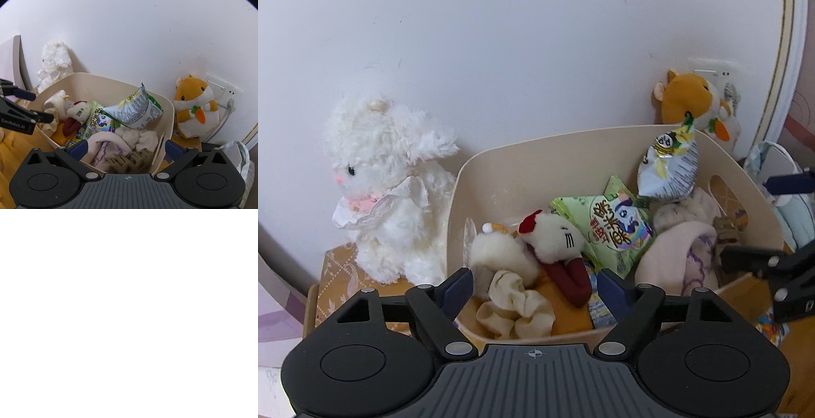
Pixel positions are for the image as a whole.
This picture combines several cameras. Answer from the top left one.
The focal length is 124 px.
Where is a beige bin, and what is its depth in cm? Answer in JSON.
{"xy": [112, 83], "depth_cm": 29.3}
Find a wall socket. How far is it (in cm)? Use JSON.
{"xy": [226, 91], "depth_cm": 27.8}
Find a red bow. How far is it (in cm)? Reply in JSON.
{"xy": [77, 102], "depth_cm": 29.0}
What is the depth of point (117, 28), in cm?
26.5
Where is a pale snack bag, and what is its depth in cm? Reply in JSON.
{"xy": [135, 110], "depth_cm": 20.6}
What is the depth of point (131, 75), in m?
0.347
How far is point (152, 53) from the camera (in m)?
0.288
